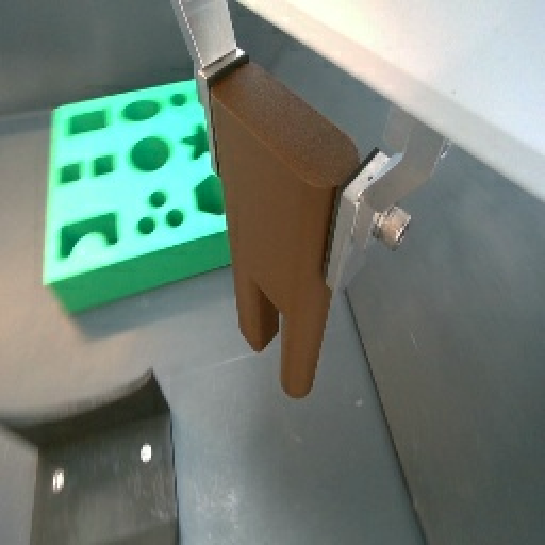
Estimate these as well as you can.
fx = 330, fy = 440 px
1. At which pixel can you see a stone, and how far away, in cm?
no stone visible
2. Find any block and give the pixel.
x=277, y=203
